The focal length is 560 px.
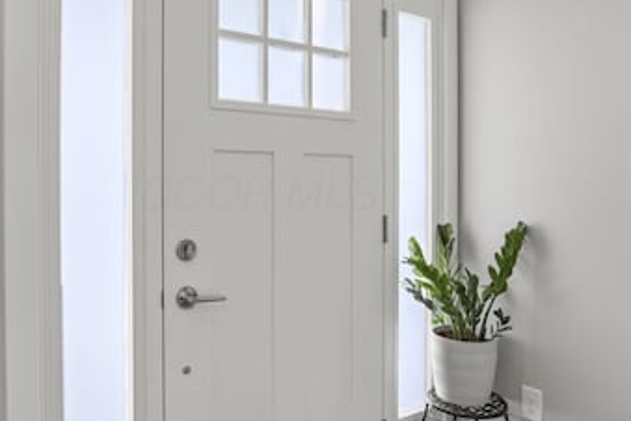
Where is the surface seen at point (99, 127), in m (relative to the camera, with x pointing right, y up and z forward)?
(-0.60, 0.23, 1.50)

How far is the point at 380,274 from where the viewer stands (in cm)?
218

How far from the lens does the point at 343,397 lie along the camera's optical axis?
6.84ft

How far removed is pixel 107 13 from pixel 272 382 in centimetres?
126

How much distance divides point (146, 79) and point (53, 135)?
1.03 ft

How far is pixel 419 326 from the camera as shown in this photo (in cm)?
238

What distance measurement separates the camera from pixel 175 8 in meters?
1.61

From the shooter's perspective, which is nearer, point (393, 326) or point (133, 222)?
point (133, 222)

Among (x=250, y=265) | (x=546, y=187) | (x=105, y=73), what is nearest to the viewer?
(x=105, y=73)

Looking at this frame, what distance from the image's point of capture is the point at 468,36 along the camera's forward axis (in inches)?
94.7

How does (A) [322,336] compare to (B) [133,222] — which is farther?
(A) [322,336]

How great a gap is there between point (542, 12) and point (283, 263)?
1.33 metres

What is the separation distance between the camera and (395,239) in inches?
88.0

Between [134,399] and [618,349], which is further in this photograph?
[618,349]

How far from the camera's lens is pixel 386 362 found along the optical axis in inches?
86.9

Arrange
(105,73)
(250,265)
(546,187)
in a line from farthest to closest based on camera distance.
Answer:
(546,187), (250,265), (105,73)

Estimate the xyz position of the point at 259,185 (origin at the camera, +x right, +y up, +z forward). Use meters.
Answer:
(-0.19, 0.08, 1.83)

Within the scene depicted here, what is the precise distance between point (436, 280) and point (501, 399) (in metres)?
0.53

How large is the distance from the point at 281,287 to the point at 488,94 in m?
1.17

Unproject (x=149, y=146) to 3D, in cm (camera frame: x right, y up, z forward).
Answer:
(-48, 18, 157)

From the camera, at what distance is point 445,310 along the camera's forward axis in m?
2.14

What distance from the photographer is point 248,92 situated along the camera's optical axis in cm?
180

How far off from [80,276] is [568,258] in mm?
1642
